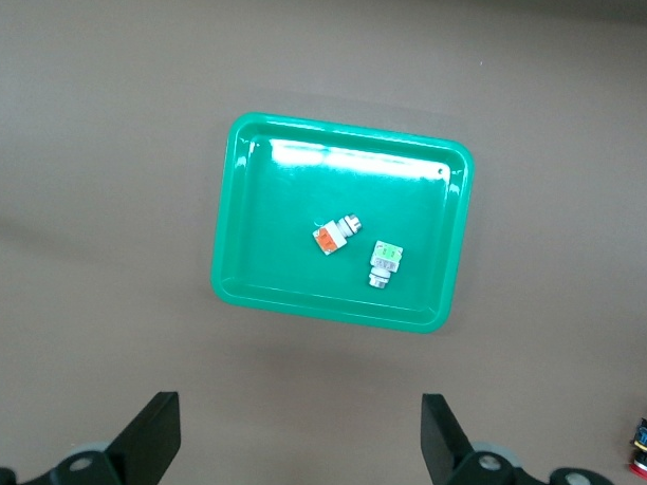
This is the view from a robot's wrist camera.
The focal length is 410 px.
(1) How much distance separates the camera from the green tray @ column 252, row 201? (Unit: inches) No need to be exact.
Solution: 23 in
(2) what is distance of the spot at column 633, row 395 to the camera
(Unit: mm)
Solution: 583 mm
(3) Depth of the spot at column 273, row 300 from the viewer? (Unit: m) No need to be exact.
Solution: 0.57 m
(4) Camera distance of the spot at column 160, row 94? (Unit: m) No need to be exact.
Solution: 0.58 m
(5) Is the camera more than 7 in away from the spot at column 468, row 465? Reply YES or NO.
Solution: NO
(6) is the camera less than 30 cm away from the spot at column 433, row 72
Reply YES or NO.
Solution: NO
